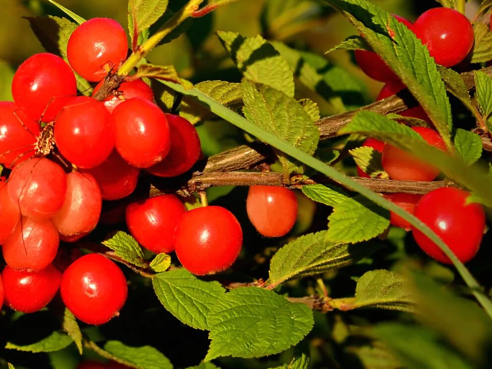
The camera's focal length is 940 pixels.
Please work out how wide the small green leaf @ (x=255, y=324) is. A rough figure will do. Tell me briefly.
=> Just about 13 mm.
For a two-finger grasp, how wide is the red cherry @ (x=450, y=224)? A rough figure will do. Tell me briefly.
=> Just about 13 mm.
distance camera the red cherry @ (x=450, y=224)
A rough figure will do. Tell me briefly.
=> Somewhere near 164 mm.
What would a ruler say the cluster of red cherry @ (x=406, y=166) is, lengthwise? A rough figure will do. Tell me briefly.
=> About 46 mm, I think.
